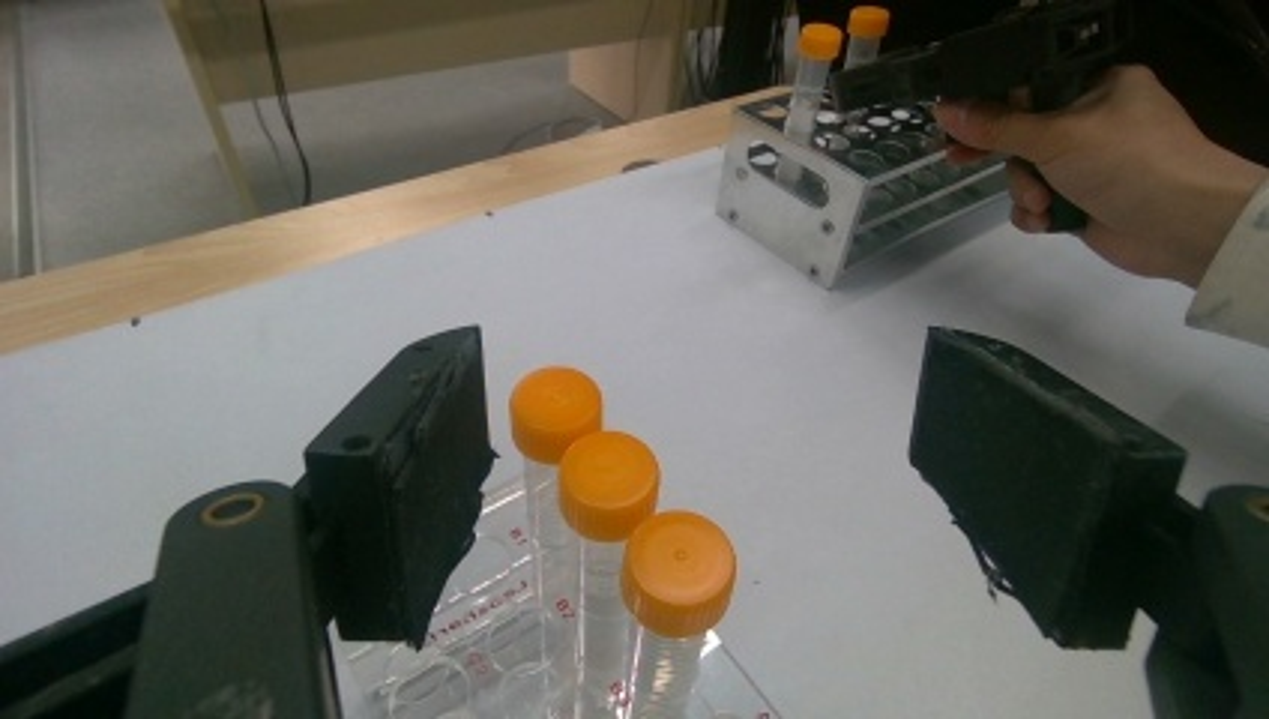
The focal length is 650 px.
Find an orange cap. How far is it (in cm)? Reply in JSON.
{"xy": [680, 555], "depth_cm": 11.8}
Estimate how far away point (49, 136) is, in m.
1.836
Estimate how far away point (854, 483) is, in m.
0.281
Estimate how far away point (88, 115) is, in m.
1.942
